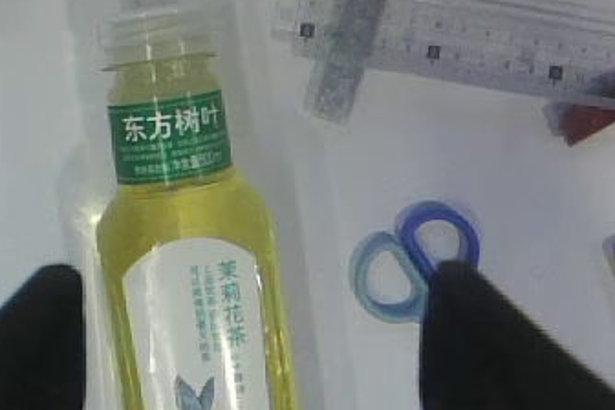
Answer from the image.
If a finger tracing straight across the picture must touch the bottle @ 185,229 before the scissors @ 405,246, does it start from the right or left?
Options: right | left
left

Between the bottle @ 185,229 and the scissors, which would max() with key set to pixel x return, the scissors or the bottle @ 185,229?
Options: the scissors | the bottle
the scissors

